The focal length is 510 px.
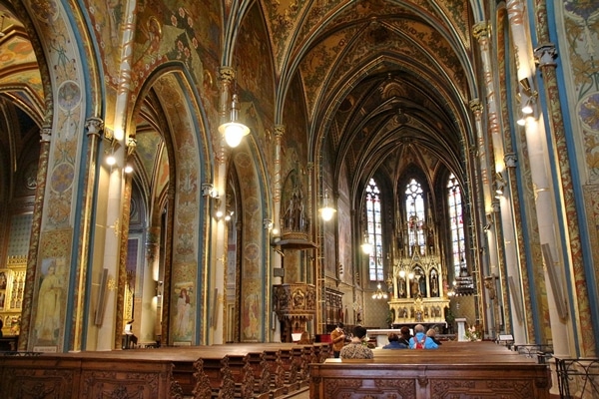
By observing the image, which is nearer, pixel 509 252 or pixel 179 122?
pixel 509 252

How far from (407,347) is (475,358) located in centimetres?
362

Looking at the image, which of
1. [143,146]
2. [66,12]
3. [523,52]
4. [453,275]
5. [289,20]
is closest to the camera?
[523,52]

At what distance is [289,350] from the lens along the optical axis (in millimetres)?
11422

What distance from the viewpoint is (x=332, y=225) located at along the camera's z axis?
26906 millimetres

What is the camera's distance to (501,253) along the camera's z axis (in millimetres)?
12617

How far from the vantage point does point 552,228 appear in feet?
21.7

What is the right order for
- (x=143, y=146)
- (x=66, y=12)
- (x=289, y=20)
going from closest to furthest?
(x=66, y=12) → (x=289, y=20) → (x=143, y=146)

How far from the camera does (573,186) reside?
598 centimetres

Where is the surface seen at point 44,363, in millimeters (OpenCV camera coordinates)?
(-3156, 2032, 6281)

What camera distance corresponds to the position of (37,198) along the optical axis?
9.17m

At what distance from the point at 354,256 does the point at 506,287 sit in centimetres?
1980

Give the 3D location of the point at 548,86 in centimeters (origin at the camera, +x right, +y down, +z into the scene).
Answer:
(311, -142, 635)

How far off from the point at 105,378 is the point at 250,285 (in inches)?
432

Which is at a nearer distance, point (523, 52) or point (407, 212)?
point (523, 52)

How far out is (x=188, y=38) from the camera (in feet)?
42.3

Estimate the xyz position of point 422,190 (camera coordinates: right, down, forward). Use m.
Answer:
(8.75, -0.67, 36.03)

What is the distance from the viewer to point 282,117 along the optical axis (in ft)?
61.8

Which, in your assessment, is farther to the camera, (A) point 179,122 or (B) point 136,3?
(A) point 179,122

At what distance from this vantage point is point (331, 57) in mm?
22297

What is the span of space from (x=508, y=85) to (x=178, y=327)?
30.9 feet

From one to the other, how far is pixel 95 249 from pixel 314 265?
43.0ft

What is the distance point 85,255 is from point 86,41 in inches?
153
